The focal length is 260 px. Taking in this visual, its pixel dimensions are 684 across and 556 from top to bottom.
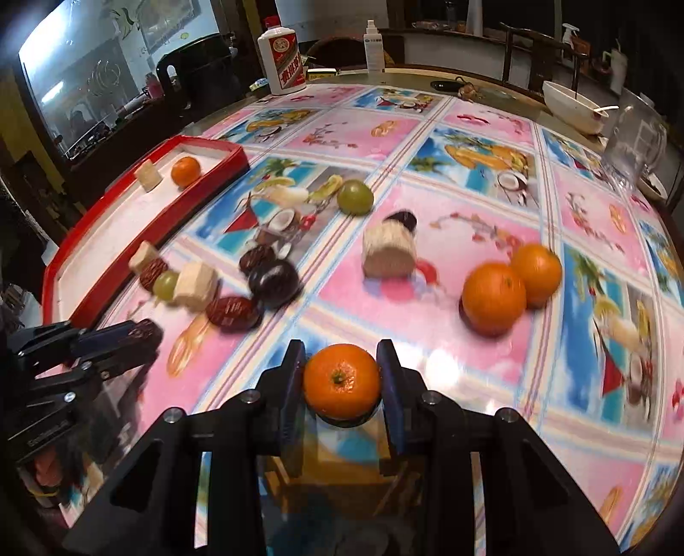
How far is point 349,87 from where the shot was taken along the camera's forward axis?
0.403 m

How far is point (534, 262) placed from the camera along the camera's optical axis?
113 millimetres

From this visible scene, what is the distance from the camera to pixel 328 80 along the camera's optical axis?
468 mm

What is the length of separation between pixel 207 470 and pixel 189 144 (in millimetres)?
384

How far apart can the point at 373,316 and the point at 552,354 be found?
0.112 meters

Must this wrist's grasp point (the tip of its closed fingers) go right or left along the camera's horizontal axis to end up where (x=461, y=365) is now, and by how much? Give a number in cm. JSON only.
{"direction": "right", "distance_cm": 6.2}

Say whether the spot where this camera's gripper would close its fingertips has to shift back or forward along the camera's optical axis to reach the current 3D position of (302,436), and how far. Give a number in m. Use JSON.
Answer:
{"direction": "back", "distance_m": 0.019}

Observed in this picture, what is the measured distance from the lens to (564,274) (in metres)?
0.135

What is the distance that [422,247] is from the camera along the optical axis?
0.164 metres

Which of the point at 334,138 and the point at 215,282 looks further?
the point at 334,138

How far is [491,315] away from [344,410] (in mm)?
81

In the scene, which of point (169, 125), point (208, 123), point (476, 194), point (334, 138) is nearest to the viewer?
point (476, 194)

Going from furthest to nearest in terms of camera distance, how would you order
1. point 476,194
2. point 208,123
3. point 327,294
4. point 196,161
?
point 208,123, point 196,161, point 476,194, point 327,294

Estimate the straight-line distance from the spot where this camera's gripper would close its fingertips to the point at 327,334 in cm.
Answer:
1.5

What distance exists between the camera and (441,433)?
0.197ft

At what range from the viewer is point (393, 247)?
133mm

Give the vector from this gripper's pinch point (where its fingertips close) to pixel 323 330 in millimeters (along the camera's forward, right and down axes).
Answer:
(12, -10, -10)

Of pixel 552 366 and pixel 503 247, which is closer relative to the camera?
pixel 552 366

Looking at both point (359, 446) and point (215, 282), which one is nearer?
point (359, 446)

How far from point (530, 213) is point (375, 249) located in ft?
0.490

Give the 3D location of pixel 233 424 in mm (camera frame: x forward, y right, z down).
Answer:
(64, -31, 41)

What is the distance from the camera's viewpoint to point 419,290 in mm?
147

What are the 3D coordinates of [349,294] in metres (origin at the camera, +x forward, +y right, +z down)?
(0.152, 0.006, 0.007)

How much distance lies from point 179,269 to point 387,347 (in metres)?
0.171

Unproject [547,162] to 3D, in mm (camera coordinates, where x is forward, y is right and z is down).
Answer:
(213, 245, -140)

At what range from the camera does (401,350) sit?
5.09 inches

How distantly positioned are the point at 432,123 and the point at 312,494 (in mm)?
368
